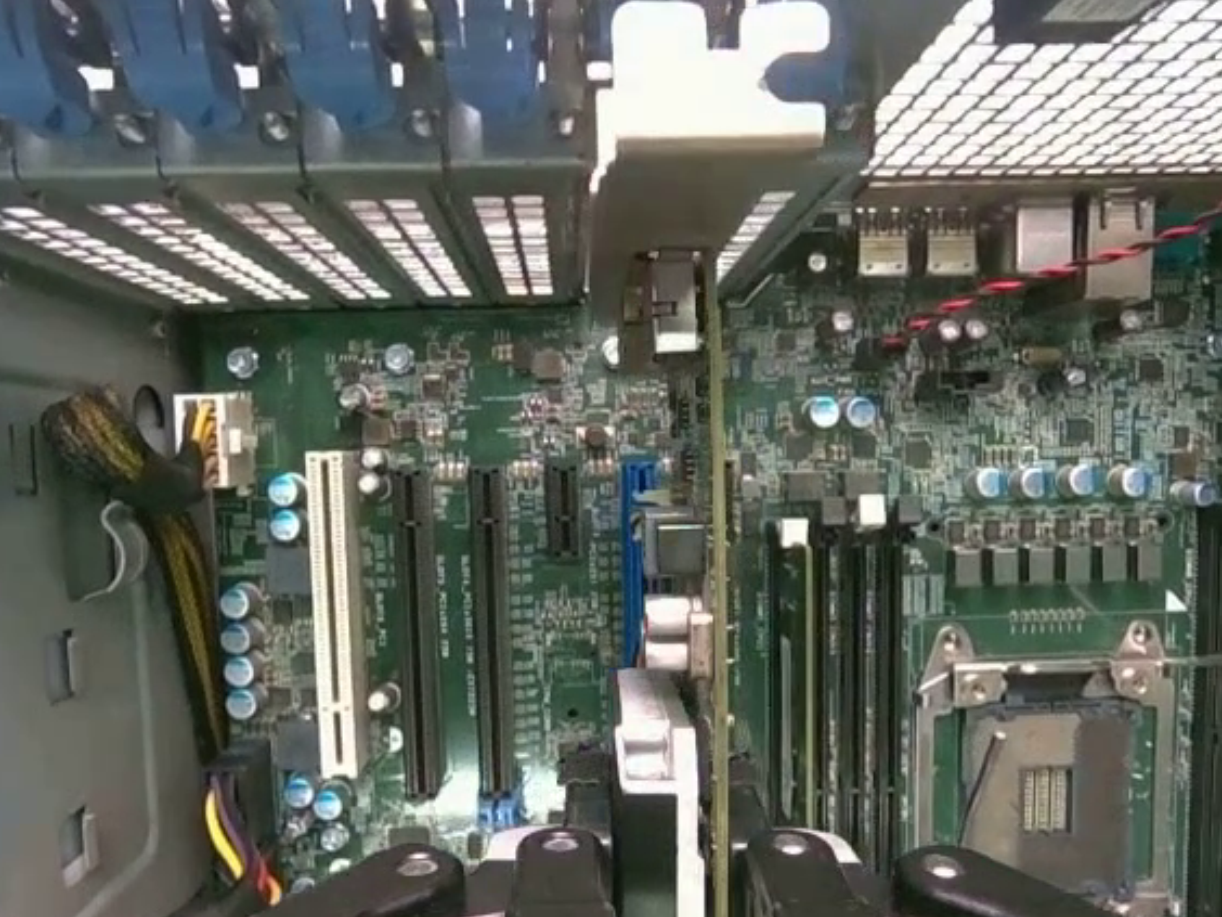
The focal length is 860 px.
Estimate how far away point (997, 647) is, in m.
0.242
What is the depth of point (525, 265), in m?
0.189
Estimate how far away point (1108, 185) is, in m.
0.201
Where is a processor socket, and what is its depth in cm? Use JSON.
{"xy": [1043, 772], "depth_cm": 24.4}
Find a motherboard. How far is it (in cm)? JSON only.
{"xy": [479, 380], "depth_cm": 23.3}
